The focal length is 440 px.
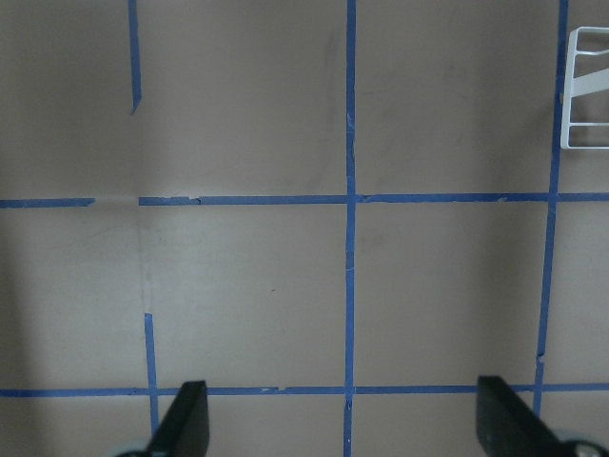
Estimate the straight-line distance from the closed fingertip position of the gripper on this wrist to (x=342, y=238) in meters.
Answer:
0.372

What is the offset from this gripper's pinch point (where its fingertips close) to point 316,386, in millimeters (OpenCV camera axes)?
(1, 140, 395)

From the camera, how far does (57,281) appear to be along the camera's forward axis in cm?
53.5

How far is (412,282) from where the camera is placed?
536mm

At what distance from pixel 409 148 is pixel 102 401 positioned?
491 mm

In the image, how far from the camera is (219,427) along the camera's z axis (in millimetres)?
564

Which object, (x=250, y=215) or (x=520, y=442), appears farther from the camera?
(x=250, y=215)

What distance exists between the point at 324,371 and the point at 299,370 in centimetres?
3.1

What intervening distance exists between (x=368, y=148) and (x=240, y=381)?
0.327 meters

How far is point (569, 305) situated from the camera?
0.540 meters

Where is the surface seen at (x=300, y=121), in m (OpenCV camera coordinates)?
(-0.007, -0.123, 0.507)

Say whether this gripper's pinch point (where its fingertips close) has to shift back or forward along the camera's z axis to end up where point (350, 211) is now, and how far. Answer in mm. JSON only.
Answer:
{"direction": "forward", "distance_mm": 363}

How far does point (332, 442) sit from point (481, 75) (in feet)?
1.577

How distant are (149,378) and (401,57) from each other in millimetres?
488

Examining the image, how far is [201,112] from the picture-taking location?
505 millimetres

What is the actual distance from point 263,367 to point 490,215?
1.087ft

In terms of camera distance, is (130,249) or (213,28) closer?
(213,28)

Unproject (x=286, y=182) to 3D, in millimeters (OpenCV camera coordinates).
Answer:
(-23, -54, 517)

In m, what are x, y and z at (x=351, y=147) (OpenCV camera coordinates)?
(0.052, -0.094, 0.511)

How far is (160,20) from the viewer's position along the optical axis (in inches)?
19.30

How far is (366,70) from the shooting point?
49.9cm

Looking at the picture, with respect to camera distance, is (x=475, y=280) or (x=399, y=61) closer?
(x=399, y=61)

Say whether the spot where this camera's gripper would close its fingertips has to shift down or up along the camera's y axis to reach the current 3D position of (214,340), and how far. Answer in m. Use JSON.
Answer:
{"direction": "down", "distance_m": 0.080}

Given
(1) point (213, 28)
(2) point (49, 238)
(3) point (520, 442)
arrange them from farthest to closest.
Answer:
(2) point (49, 238) > (1) point (213, 28) > (3) point (520, 442)

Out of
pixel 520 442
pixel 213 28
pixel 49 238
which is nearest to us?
pixel 520 442

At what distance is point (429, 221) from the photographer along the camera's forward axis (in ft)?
1.721

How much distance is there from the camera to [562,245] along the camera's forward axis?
0.529m
